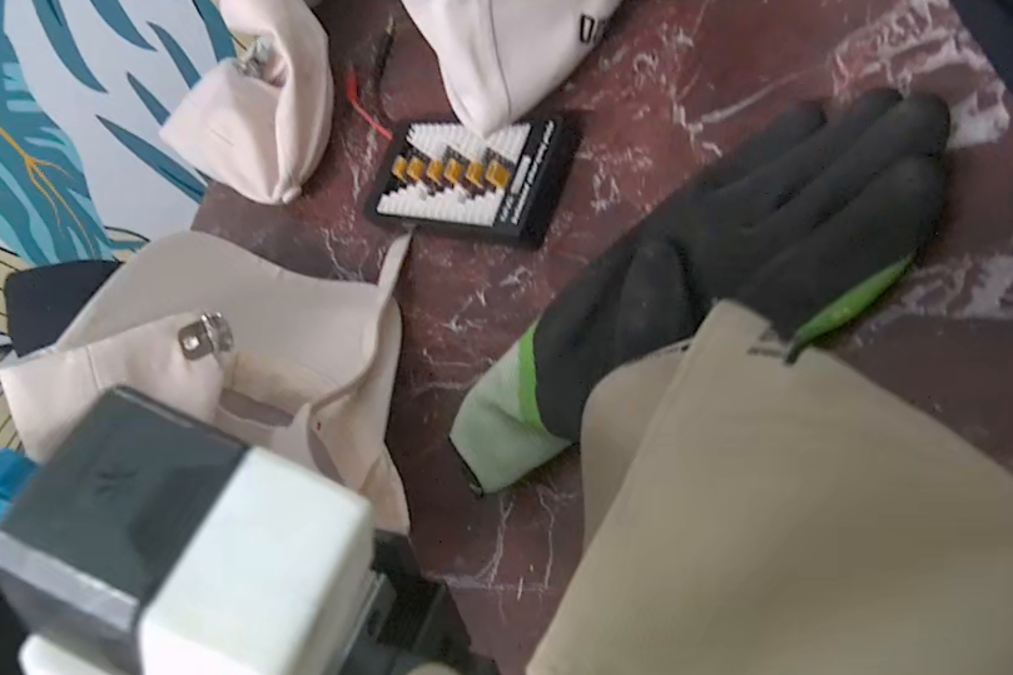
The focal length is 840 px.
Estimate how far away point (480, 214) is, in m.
0.470
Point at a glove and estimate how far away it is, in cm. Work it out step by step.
Pixel: (798, 228)
Endpoints: (468, 469), (948, 122)
Size in the image = √((948 - 468)² + (469 - 122)²) = 592 px
Real size ≈ 23.7 cm
Depth = focal length · real size / size in the image = 840 · 23.7 / 592 = 33.6 cm
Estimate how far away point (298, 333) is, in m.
0.515
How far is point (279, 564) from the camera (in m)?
0.115
